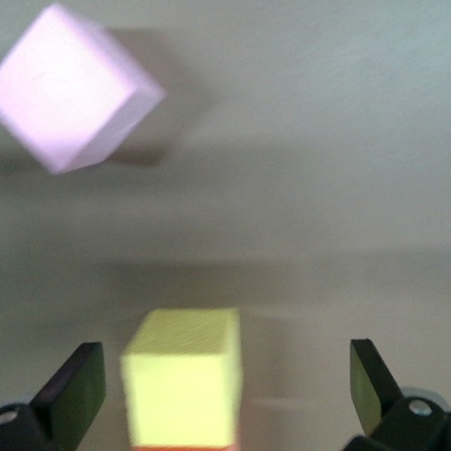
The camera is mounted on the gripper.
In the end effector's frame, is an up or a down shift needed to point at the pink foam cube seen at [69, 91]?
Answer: Go up.
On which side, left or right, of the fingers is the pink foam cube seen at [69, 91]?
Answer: Left for the pink foam cube seen at [69, 91].
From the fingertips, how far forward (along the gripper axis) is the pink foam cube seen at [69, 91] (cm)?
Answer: Close to 6.6 cm.
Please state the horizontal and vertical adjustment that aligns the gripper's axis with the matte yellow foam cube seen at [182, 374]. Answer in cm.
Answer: Shift 3.1 cm left and 5.5 cm down.
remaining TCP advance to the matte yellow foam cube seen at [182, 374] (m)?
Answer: Approx. 0.074 m.
